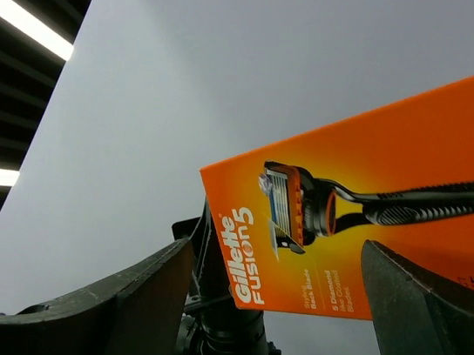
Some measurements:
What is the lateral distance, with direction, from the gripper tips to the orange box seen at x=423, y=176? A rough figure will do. Right by 62 millimeters
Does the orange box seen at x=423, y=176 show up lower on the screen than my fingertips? No
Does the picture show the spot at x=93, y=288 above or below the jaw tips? Below
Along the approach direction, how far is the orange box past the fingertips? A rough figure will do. Approximately 15 millimeters
